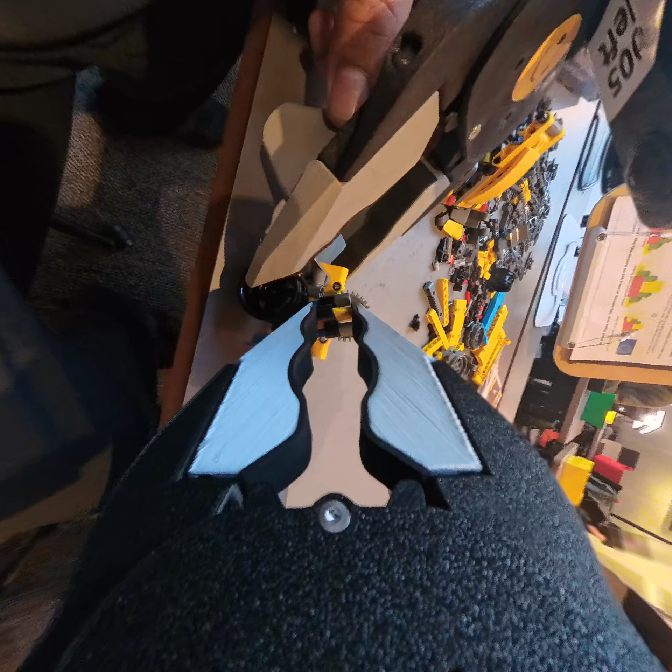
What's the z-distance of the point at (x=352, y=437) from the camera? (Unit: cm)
26.7
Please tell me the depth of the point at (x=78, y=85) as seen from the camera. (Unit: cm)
52.7
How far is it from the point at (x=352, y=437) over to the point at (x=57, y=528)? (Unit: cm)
89.6
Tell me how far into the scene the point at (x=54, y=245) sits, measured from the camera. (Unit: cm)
56.0
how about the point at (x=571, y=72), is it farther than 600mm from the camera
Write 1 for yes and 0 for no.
0
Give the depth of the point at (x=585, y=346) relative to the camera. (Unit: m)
0.521
